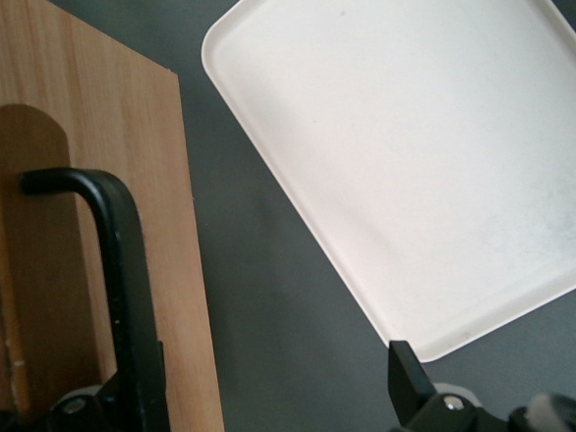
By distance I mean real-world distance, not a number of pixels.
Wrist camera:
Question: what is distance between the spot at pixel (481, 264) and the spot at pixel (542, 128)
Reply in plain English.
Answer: Somewhere around 12.7 centimeters.

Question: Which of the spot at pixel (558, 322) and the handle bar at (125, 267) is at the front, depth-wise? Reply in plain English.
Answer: It looks like the handle bar at (125, 267) is nearer.

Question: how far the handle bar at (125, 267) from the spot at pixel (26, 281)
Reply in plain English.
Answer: I'd say 3.8 centimeters.

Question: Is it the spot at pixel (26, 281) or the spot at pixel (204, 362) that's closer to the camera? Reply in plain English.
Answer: The spot at pixel (26, 281) is nearer the lens.

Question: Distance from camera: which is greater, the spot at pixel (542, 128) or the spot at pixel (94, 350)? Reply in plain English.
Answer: The spot at pixel (542, 128) is farther.

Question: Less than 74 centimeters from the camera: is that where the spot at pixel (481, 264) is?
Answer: yes

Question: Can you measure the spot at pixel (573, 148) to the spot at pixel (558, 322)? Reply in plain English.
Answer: roughly 15.0 centimeters

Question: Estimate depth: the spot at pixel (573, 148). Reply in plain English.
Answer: Looks like 30.7 centimeters.

